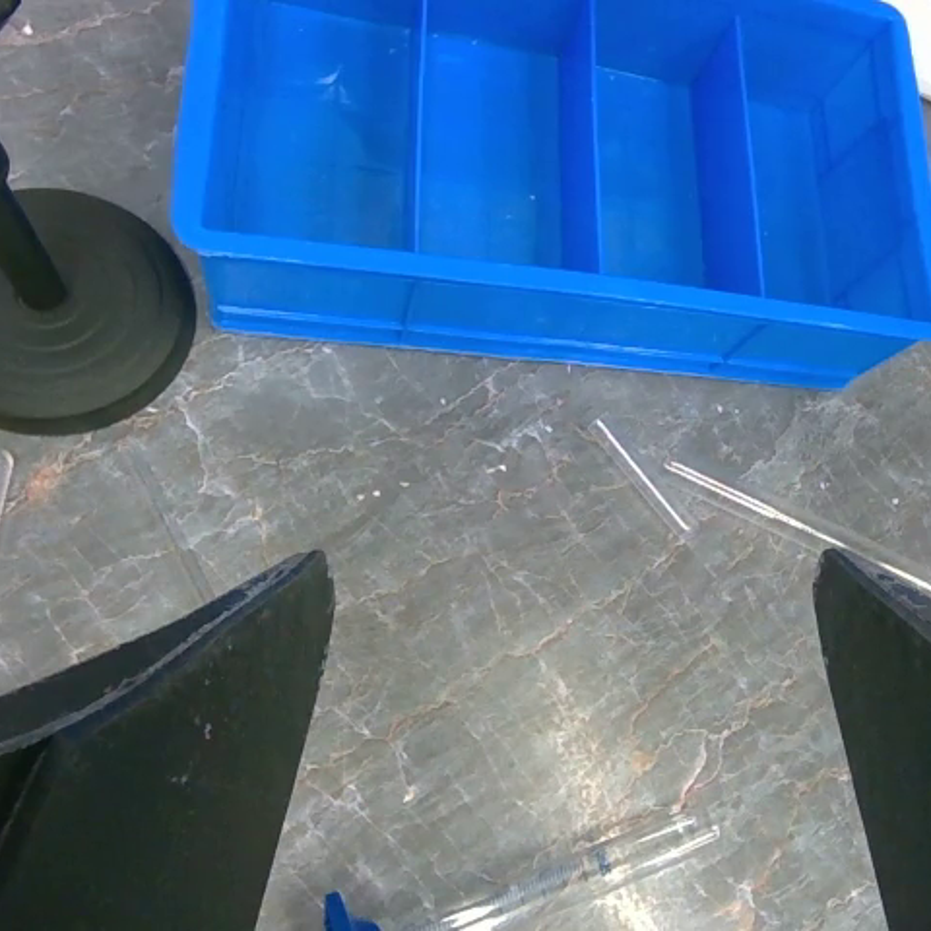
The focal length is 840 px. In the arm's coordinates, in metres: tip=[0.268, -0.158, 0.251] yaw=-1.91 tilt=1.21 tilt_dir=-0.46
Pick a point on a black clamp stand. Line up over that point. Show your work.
Black clamp stand: pixel (47, 315)
Spot straight below the gripper: (417, 671)
Error right in the image ≈ -0.162 m
Error up in the image ≈ 0.139 m
Image right, in the arm's axes = (cos(yaw), sin(yaw)) = (cos(-1.91), sin(-1.91)) = (-0.333, -0.943)
Image up, in the arm's axes = (-sin(yaw), cos(yaw)) = (0.943, -0.333)
Move = error right × image right + error up × image up = -0.162 × (-0.333, -0.943) + 0.139 × (0.943, -0.333) = (0.185, 0.106) m
Target = tip + move = (0.268, -0.158) + (0.185, 0.106) = (0.453, -0.052) m
Distance to move = √(0.185² + 0.106²) = 0.213 m
Lined up before moving (within 0.02 m)? 0.213 ≥ 0.02, so no
